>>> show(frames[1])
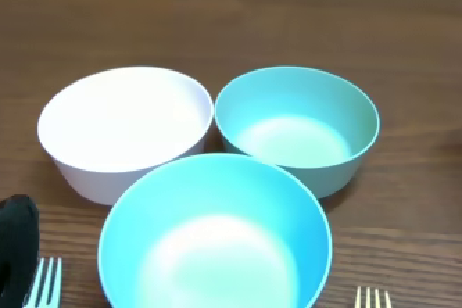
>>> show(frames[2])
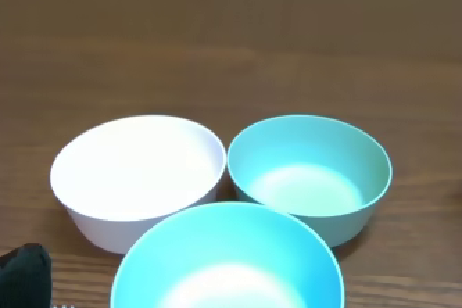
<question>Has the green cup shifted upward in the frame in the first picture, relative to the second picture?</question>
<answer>Yes.</answer>
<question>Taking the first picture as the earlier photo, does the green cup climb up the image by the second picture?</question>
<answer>No.</answer>
